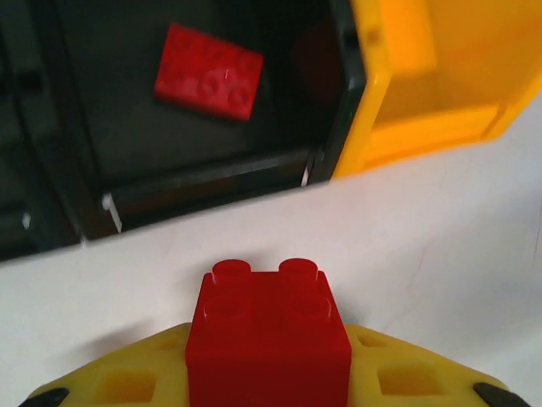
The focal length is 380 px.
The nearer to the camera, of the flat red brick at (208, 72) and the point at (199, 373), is the point at (199, 373).
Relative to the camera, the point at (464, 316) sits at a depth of 272 mm.
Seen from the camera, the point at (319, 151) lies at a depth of 177 mm.
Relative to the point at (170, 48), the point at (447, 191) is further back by 86 mm.
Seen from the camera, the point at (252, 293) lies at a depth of 79 mm.
